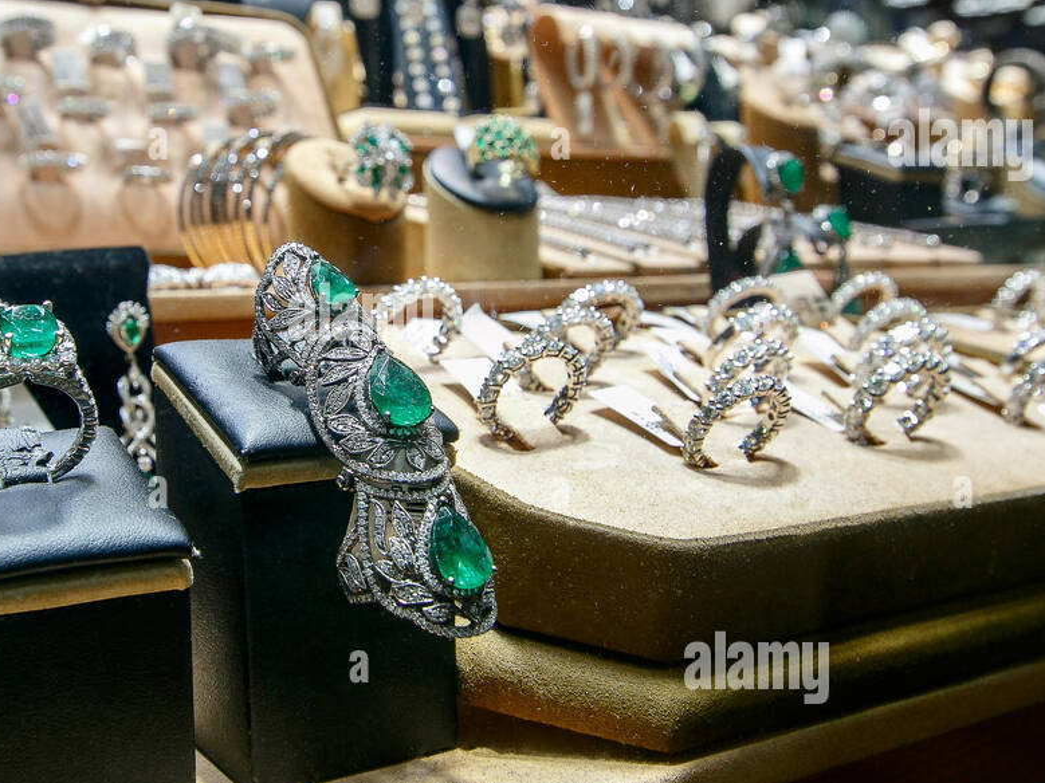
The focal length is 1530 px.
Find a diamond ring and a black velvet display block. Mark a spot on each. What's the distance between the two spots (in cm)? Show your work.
Diamond ring: pixel (12, 366), depth ≈ 23.9 cm
Black velvet display block: pixel (285, 594), depth ≈ 24.6 cm
Difference in the image plane ≈ 5.6 cm
Depth difference = 24.6 − 23.9 = 0.7 cm
Straight-line distance = √(difference in the image plane² + depth difference²) = √(5.6² + 0.7²) = 5.6 cm
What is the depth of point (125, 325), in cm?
30.4
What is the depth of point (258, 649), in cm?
24.4
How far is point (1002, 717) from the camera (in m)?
0.306
